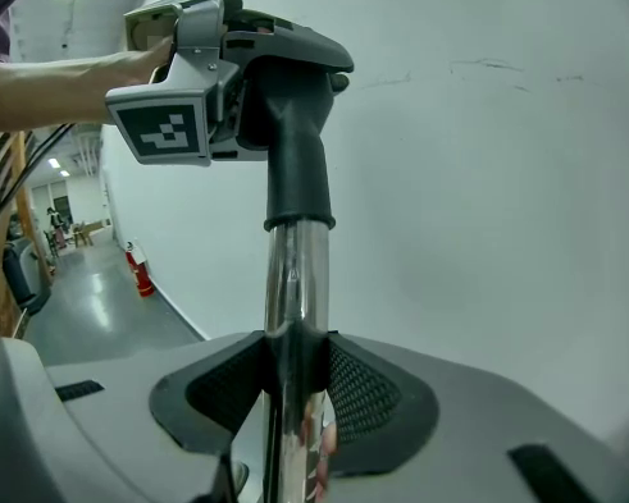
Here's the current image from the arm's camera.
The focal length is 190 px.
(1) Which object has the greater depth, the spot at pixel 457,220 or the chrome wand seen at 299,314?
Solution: The spot at pixel 457,220
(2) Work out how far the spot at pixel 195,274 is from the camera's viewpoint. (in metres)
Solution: Roughly 0.590 m
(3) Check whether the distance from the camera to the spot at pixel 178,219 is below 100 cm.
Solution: Yes
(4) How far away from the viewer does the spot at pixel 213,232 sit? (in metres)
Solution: Roughly 0.462 m
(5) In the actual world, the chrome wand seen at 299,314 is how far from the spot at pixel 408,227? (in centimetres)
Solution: Roughly 19.7 cm
